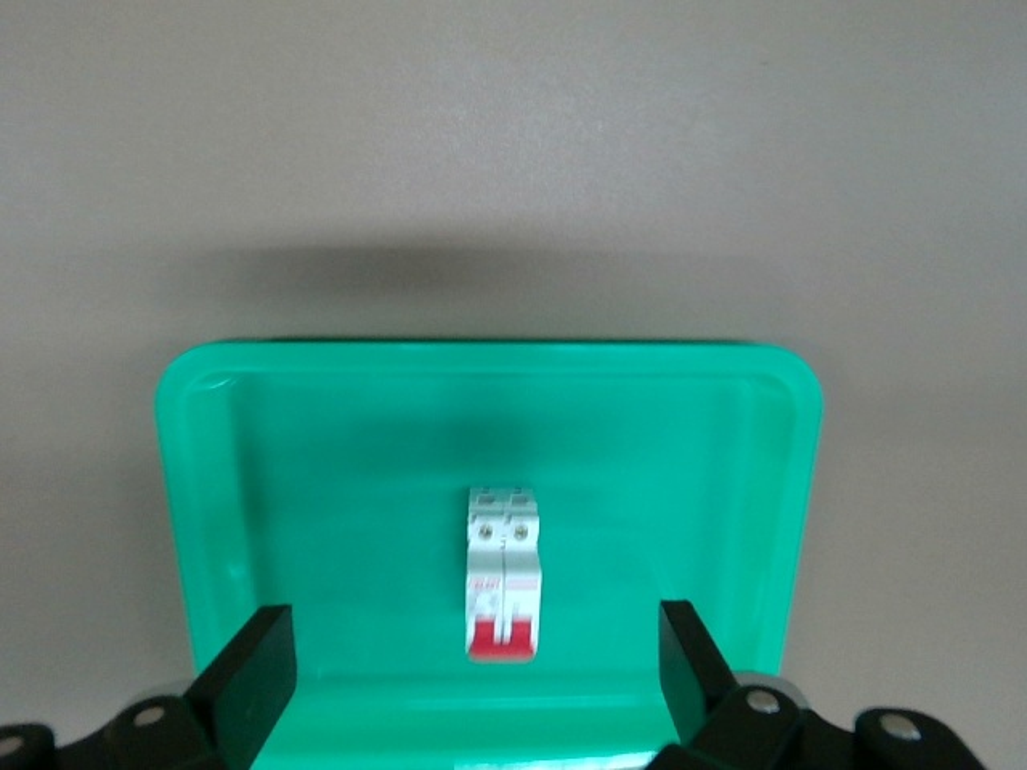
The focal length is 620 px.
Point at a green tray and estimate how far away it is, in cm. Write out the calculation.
Location: (323, 461)
Edges: (178, 555), (798, 555)
Span in the image = 798 − 178 = 620 px
Actual span ≈ 33.7 cm
Distance from the camera = focal length × actual span / span in the image = 620 × 33.7 / 620 = 33.7 cm
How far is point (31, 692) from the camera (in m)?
0.372
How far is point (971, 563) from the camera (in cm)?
38.0
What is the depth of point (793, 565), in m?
0.350
